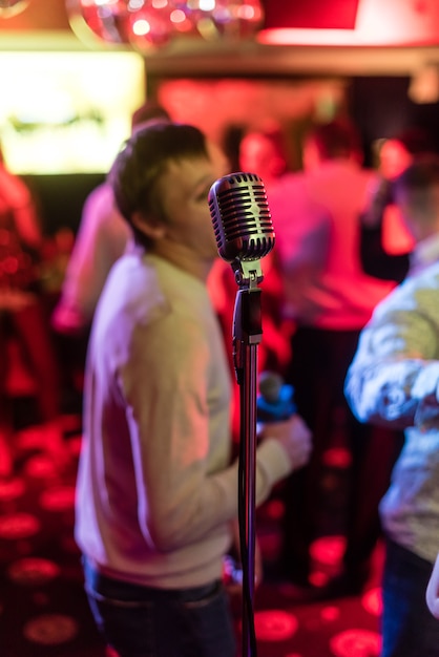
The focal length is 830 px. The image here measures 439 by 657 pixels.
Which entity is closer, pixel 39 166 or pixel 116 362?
pixel 116 362

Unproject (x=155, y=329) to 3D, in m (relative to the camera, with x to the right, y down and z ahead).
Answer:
(-0.10, 0.00, 1.30)

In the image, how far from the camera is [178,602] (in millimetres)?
1384

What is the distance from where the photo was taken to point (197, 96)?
6.30 meters

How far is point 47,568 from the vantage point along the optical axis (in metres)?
3.12

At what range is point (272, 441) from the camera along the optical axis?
1.52 m

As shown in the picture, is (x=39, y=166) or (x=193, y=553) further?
(x=39, y=166)

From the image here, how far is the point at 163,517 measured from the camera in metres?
1.27

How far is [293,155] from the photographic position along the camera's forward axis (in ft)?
21.3

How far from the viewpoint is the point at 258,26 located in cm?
356

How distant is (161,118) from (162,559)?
1.50 meters

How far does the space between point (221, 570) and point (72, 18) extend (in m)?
2.96

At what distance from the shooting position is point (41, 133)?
18.7 feet

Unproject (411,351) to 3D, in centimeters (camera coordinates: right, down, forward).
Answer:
(29, 3, 126)

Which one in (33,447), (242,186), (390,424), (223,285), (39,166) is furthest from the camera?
(39,166)

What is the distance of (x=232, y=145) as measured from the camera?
6.20 metres

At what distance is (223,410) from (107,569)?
0.34 meters

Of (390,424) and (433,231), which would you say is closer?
(390,424)

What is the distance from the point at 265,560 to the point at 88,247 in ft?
4.53

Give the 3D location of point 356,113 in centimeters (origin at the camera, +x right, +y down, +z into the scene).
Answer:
(111, -174, 670)

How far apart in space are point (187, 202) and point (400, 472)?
57cm

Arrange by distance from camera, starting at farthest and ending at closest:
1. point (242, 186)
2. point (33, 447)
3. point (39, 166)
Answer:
1. point (39, 166)
2. point (33, 447)
3. point (242, 186)

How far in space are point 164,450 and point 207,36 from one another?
2.64 meters
